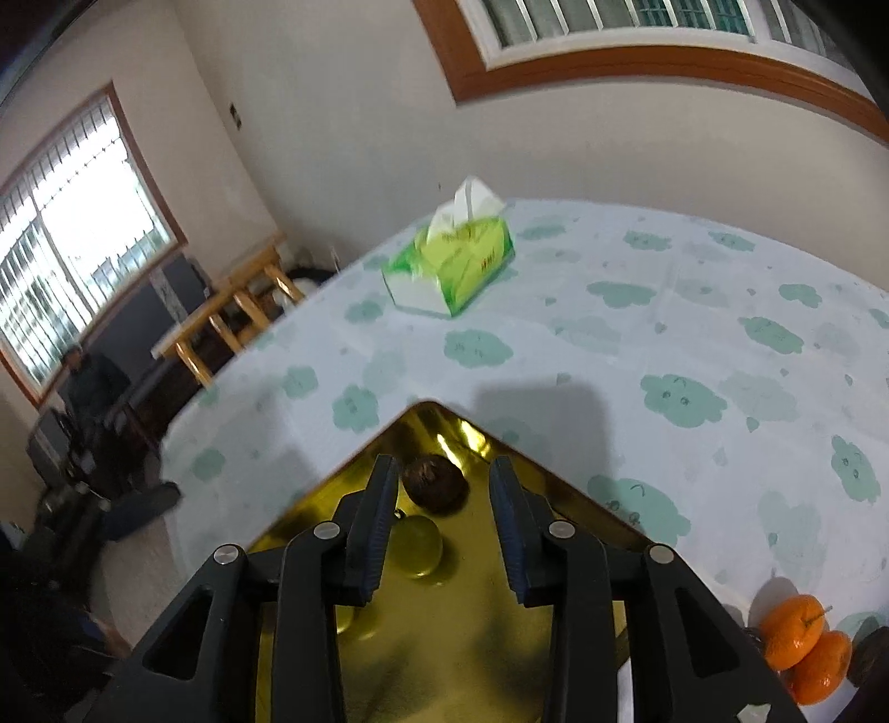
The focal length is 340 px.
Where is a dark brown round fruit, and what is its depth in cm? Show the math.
Location: (436, 485)
Opposite edges: (413, 501), (459, 468)
Size in pixels = √((459 − 413)² + (501 − 468)²) = 57 px
Real size ≈ 3.4 cm
Distance = focal length × real size / size in pixels = 340 × 3.4 / 57 = 20.3 cm
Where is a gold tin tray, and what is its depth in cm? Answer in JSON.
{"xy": [443, 646], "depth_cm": 14.1}
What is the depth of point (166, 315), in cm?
176.4
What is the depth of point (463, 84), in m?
0.608
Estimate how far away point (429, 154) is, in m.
0.872
